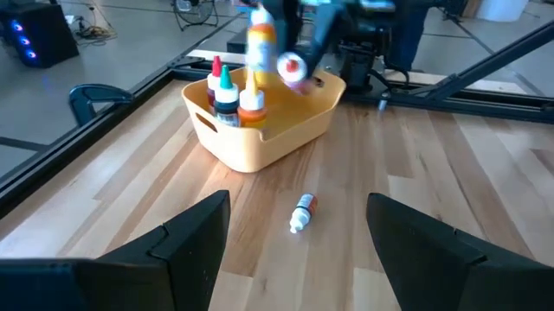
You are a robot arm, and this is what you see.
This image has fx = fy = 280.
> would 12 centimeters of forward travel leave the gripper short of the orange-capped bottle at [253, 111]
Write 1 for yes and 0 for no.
1
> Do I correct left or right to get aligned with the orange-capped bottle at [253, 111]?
Left, judging by the image.
